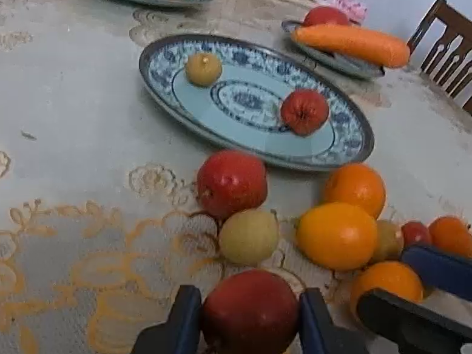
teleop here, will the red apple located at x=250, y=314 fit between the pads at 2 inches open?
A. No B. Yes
B.
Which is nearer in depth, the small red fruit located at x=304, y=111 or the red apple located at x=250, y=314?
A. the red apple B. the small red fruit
A.
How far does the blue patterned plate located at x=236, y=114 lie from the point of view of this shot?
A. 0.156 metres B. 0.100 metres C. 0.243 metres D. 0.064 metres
C.
